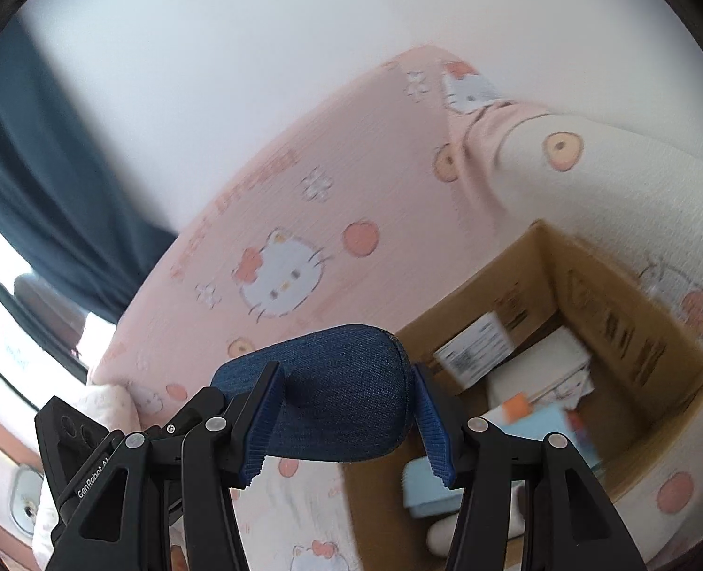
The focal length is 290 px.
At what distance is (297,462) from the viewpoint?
48.7 cm

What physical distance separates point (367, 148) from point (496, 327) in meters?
0.358

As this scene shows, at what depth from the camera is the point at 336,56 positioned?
434mm

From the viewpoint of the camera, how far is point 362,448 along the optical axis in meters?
0.111

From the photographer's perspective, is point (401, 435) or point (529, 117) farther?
point (529, 117)

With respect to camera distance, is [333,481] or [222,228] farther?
[222,228]

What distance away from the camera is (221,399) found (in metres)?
0.142

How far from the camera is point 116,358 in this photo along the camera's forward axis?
0.580 m

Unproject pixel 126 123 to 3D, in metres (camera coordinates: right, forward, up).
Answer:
(-0.492, 0.416, 0.362)

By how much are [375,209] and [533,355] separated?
1.164 ft

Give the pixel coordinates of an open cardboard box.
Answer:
[633,331]

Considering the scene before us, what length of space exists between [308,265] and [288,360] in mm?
413

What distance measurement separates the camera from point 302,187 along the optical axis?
482 mm

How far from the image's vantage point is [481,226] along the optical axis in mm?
470

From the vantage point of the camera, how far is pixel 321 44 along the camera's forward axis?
0.421 metres

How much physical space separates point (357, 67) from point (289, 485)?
32.28 inches

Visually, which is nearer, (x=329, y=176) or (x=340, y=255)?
(x=329, y=176)

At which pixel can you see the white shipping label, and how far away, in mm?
(475, 351), 307 mm

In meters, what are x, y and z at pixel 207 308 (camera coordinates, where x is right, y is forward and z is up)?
(-0.302, 0.554, -0.048)
